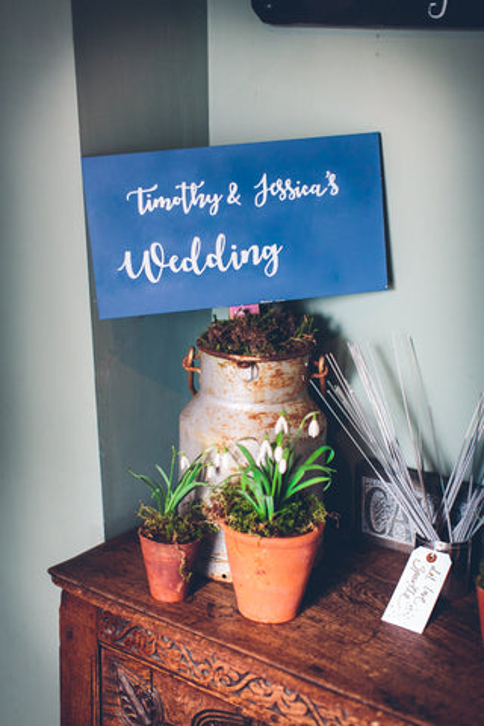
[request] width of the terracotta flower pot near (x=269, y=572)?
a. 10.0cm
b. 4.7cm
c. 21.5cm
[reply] a
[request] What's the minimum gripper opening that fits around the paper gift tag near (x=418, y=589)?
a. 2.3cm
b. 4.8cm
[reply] b
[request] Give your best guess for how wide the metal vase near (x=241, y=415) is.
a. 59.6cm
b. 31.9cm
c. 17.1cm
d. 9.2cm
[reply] c
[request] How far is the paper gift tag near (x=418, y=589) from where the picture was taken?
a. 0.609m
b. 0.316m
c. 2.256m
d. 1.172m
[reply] d
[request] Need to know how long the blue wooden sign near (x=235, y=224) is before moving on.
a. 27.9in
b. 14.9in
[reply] b
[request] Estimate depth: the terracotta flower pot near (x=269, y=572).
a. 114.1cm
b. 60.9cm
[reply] a
